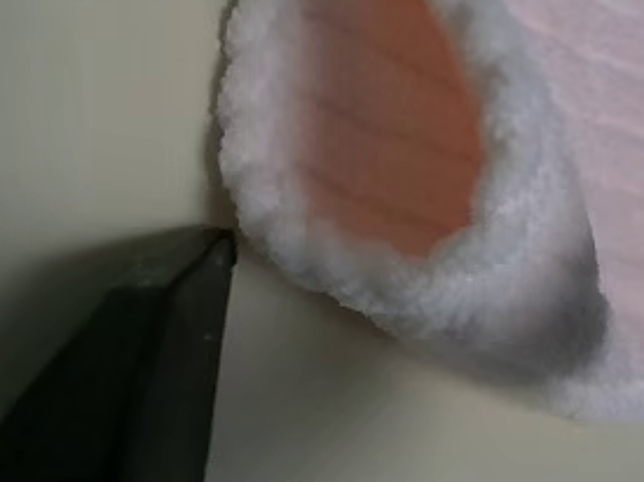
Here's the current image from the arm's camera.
Based on this photo, what's the distance between the spot at pixel column 127, row 310 and the spot at pixel column 22, row 480? Report lengths in mm.
approximately 23 mm

Is the spot at pixel column 617, row 286 more in the foreground than the spot at pixel column 127, row 310?
nope

In this picture, how far from the camera is the spot at pixel column 317, row 410? Report lengths in mm.
approximately 139 mm

